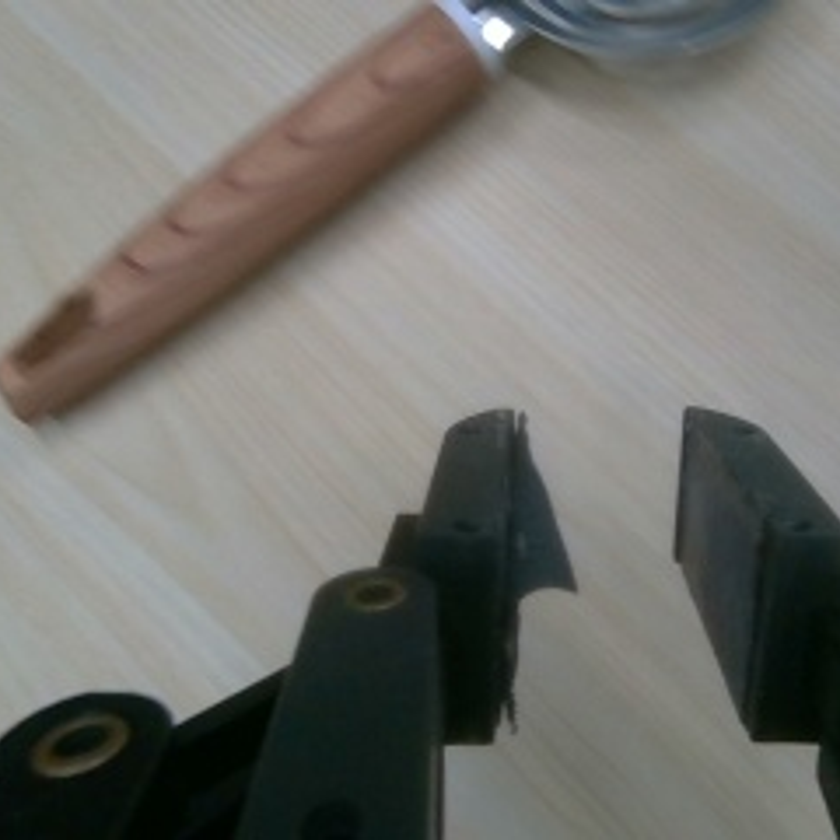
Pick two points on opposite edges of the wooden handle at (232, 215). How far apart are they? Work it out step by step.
Physical span ≈ 2.0 cm
Endpoints: (204, 178), (268, 261)
Apparent span = √((268 − 204)² + (261 − 178)²) = 105 px
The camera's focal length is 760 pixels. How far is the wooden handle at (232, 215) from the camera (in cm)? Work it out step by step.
Distance from the camera = focal length × physical span ÷ apparent span = 760 × 2.0 ÷ 105 = 14.5 cm
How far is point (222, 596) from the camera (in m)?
0.15
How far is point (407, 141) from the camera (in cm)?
15.7
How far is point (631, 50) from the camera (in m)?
0.16
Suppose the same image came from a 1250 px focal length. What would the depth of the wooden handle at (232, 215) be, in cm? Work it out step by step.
Distance from the camera = focal length × physical span ÷ apparent span = 1250 × 2.0 ÷ 105 = 23.8 cm
